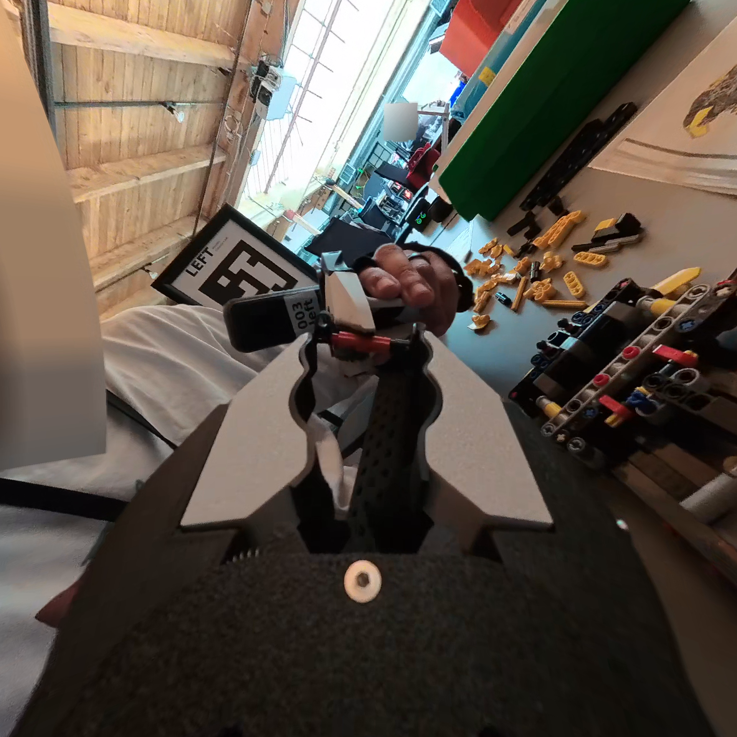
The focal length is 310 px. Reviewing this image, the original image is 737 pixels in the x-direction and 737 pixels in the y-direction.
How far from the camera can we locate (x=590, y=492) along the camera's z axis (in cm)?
6.7

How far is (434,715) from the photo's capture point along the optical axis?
0.123 ft

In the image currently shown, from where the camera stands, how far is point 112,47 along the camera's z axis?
250.0cm

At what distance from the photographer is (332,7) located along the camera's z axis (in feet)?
13.874

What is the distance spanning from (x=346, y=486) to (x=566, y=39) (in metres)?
0.549

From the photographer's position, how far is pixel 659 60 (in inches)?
12.06

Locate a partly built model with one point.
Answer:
(638, 379)

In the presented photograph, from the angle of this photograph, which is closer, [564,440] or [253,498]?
[253,498]

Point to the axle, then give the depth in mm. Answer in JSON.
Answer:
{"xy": [359, 342], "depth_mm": 140}

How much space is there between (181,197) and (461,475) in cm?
617.3

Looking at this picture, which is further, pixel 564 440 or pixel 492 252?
pixel 492 252

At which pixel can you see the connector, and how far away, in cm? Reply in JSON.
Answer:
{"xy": [324, 324], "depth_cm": 14.0}

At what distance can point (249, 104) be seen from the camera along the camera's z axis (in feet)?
14.030

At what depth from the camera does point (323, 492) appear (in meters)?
0.322

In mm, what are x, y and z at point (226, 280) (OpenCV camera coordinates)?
(-308, -192, 672)

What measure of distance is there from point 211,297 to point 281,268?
16.5cm

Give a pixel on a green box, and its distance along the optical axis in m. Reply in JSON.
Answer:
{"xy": [538, 119], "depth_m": 0.381}

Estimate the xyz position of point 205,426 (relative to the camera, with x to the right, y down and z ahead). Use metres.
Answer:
(-0.044, 0.016, 0.084)

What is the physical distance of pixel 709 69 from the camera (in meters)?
0.234

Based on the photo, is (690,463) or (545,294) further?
(545,294)

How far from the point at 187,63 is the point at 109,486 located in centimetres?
516.8
